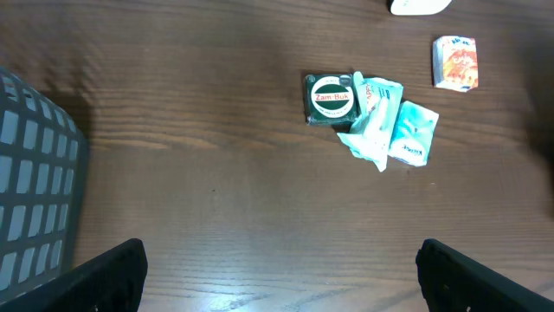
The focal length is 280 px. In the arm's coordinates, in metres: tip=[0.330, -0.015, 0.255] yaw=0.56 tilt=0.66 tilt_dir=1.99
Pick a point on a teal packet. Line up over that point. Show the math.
Teal packet: at (416, 122)
Spot straight below the gripper: (254, 223)
Error right in the image ≈ 0.204 m
Error up in the image ≈ 0.130 m
Image right, in the arm's axes = (cos(yaw), sin(yaw)) = (cos(0.56), sin(0.56)) = (0.847, 0.531)
Image up, in the arm's axes = (-sin(yaw), cos(yaw)) = (-0.531, 0.847)
Move = error right × image right + error up × image up = 0.204 × (0.847, 0.531) + 0.130 × (-0.531, 0.847) = (0.104, 0.218) m
Target = tip + move = (0.330, -0.015) + (0.104, 0.218) = (0.434, 0.203) m
Length of the move = √(0.104² + 0.218²) = 0.242 m
Already lined up (within 0.02 m)? 0.242 ≥ 0.02, so no
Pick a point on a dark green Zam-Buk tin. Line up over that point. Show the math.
Dark green Zam-Buk tin: at (331, 107)
Spot straight below the gripper: (254, 223)
Error right in the image ≈ 0.094 m
Error up in the image ≈ 0.148 m
Image right, in the arm's axes = (cos(yaw), sin(yaw)) = (cos(0.56), sin(0.56)) = (0.847, 0.531)
Image up, in the arm's axes = (-sin(yaw), cos(yaw)) = (-0.531, 0.847)
Move = error right × image right + error up × image up = 0.094 × (0.847, 0.531) + 0.148 × (-0.531, 0.847) = (0.001, 0.175) m
Target = tip + move = (0.330, -0.015) + (0.001, 0.175) = (0.331, 0.160) m
Length of the move = √(0.001² + 0.175²) = 0.175 m
Already lined up (within 0.02 m)? 0.175 ≥ 0.02, so no
